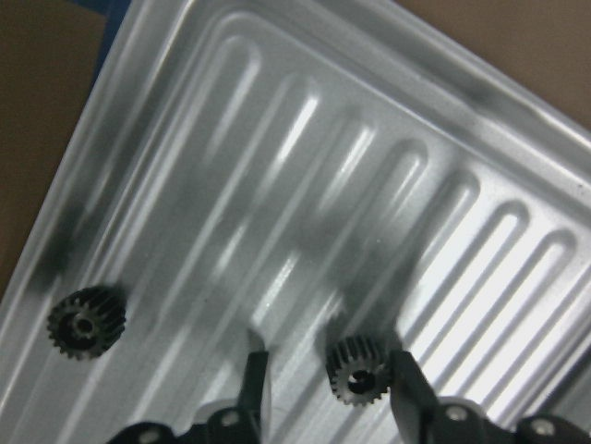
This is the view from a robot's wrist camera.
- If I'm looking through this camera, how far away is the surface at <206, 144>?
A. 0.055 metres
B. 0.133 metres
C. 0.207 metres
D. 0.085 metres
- B
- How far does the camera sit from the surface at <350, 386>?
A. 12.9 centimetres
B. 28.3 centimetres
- A
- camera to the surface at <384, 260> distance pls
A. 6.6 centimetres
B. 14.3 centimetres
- B
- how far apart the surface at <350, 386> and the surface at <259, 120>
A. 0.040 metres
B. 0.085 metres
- B
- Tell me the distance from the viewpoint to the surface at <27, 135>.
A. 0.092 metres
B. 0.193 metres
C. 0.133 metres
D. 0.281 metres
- C
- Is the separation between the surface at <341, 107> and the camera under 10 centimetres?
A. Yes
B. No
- B
